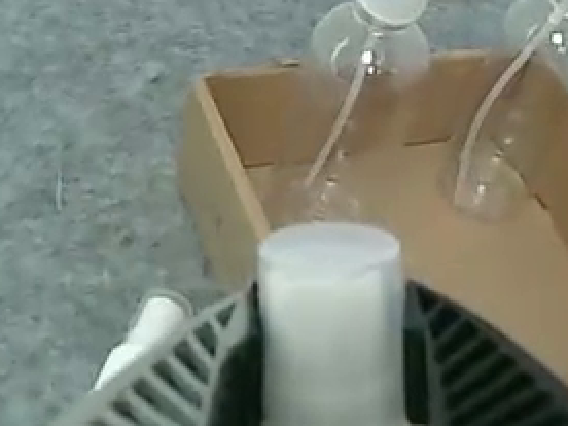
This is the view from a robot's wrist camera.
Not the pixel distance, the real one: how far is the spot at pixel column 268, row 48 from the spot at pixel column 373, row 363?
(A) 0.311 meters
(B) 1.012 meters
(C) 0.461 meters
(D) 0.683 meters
(A) 0.311 meters

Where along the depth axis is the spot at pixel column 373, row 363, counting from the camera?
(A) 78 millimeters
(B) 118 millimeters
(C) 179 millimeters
(B) 118 millimeters

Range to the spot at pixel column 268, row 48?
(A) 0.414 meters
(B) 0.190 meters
(A) 0.414 meters

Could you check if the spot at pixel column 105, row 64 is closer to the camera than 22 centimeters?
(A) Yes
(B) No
(B) No

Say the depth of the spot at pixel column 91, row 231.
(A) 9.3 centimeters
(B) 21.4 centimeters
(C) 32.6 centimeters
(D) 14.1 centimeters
(C) 32.6 centimeters

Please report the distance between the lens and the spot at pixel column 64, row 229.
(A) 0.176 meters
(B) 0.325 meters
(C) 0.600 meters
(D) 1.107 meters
(B) 0.325 meters

